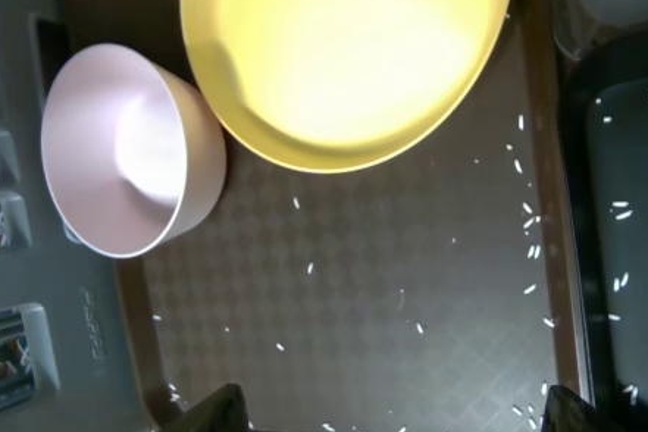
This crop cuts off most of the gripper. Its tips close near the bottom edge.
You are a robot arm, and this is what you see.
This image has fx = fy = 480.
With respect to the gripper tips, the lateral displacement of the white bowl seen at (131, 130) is 17.5 cm to the left.
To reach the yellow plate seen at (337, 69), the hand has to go left.
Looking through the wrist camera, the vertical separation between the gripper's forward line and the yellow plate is 5.4 cm up.
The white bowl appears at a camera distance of 31.8 cm.
